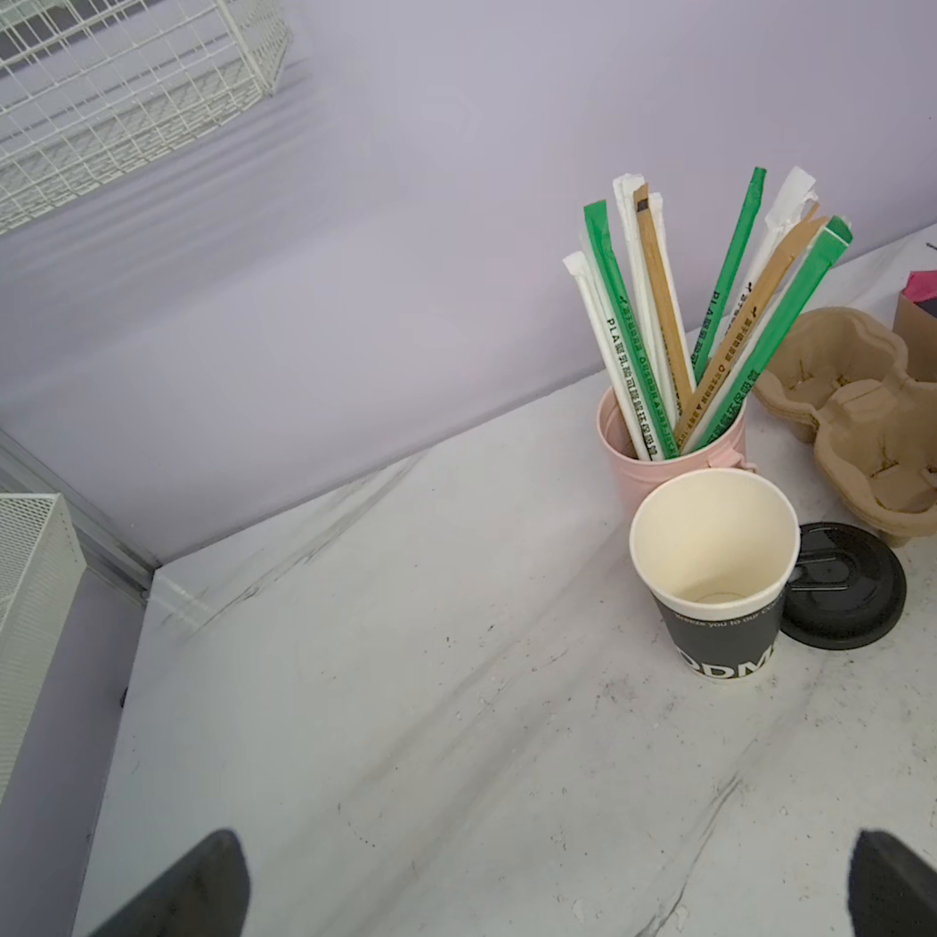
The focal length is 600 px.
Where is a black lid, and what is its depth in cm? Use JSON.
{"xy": [846, 588], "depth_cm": 38.1}
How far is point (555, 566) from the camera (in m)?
0.478
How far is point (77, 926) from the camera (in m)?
0.418
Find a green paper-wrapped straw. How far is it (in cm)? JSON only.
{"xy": [757, 180], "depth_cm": 33.3}
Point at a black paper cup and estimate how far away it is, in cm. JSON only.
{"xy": [715, 536], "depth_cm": 36.2}
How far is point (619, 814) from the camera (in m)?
0.356
